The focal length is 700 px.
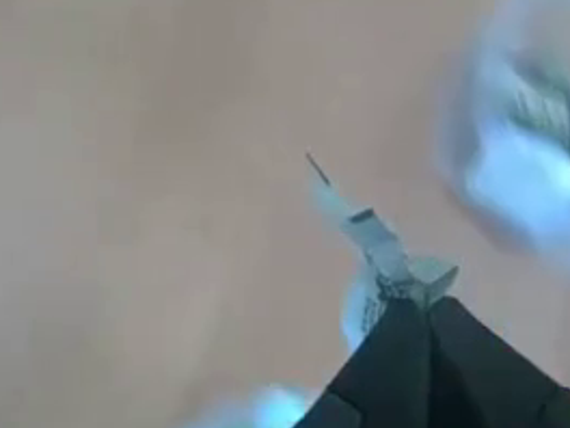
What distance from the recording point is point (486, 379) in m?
0.07

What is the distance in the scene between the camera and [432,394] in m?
0.08

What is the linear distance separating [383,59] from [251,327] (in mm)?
114

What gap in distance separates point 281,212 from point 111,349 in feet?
0.23

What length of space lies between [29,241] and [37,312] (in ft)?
0.06

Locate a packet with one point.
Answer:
(372,238)

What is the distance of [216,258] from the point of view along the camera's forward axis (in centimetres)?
22.0

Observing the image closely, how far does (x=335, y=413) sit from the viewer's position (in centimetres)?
6.6

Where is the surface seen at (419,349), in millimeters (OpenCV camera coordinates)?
(16, 16, 84)

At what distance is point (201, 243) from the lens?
0.717 feet

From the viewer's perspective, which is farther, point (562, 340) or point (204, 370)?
point (562, 340)

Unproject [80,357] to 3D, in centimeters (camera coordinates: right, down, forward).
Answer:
(-5.5, 3.9, 19.7)

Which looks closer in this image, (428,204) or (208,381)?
(208,381)

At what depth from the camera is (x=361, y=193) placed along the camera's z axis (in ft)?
0.82

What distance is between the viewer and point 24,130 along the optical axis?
0.20 metres

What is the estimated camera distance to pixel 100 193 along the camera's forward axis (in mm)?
207

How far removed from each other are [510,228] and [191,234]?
0.14 meters

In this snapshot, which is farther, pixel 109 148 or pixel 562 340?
pixel 562 340
